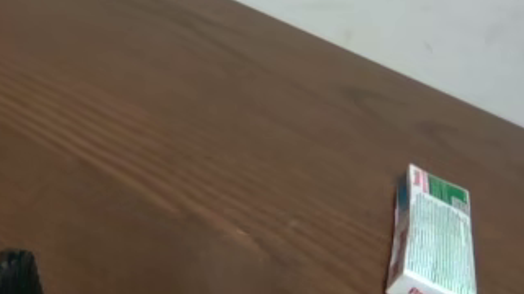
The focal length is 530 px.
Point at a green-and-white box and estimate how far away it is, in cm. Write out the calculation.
Location: (433, 257)
Edge pixels: (394, 242), (472, 251)
Size in pixels = √((472 - 394)² + (251 - 242)²) = 79 px
Physical size ≈ 5.2 cm
Depth = focal length × physical size / size in pixels = 530 × 5.2 / 79 = 34.9 cm
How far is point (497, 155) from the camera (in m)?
0.534
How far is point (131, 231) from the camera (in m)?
0.310
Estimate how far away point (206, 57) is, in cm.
51.2
